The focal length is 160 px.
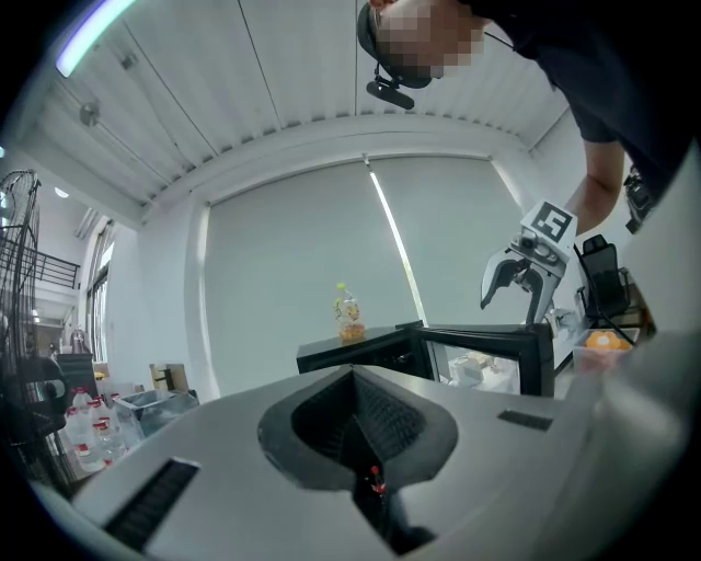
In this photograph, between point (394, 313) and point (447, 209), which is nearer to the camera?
point (394, 313)

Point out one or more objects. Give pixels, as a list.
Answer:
- strip light (93, 33)

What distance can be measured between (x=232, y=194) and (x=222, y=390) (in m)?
1.918

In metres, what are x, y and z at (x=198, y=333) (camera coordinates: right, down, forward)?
(-1.254, 0.422, 1.081)

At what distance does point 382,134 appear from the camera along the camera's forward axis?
1.300 m

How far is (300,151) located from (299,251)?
1020 millimetres

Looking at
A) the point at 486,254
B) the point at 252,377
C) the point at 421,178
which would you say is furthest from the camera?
the point at 421,178

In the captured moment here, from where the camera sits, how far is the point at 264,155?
1.262m

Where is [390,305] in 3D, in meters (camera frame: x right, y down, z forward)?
(0.312, 0.158, 1.181)

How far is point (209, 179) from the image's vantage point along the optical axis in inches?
49.36

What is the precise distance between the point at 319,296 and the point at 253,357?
0.721 meters

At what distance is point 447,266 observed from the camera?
4.019 ft

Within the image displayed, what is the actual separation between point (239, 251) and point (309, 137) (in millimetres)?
1255

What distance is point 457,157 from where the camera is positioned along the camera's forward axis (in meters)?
1.471

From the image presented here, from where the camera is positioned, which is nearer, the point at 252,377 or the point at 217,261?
the point at 252,377

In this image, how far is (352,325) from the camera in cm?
55.1

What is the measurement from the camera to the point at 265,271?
1.257 m

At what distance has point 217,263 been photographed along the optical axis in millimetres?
1289
